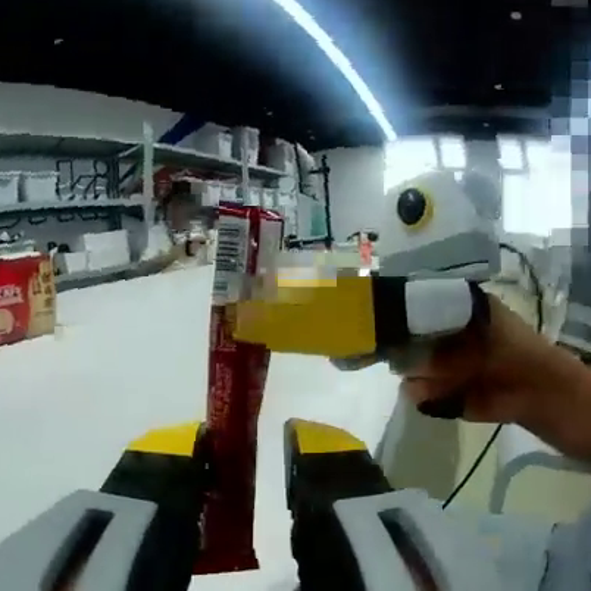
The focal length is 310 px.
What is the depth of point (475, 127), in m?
4.087
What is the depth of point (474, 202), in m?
0.140
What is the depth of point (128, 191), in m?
3.019
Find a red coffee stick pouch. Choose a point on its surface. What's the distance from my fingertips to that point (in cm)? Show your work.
Where the fingertips would meet: at (249, 400), depth ≈ 12.4 cm
Red coffee stick pouch: at (247, 231), depth ≈ 10.5 cm
Ahead = object depth − fingertip depth = 10.5 − 12.4 = -1.9 cm
Right of the fingertips ≈ 0.0 cm
Down from the fingertips ≈ -6.7 cm
Straight-line distance = √(ahead² + right² + down²) = √((-1.9)² + 0.0² + (-6.7)²) = 7.0 cm
